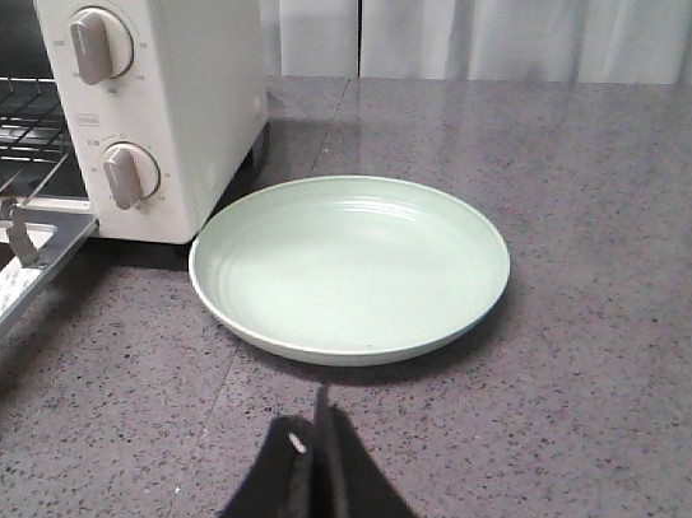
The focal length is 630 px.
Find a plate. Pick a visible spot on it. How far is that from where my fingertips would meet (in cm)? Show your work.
Where the fingertips would meet: at (315, 462), depth: about 11.7 cm
Plate: at (330, 270), depth: about 41.5 cm
Ahead = object depth - fingertip depth = 41.5 - 11.7 = 29.8 cm
Right of the fingertips: about 1.8 cm
Down from the fingertips: about -4.5 cm
Distance = sqrt(ahead^2 + right^2 + down^2) = sqrt(29.8^2 + 1.8^2 + (-4.5)^2) = 30.2 cm
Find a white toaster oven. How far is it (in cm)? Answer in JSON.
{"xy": [117, 113], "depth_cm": 35.4}
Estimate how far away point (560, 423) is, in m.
0.309
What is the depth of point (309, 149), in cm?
57.4
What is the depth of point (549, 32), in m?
0.656
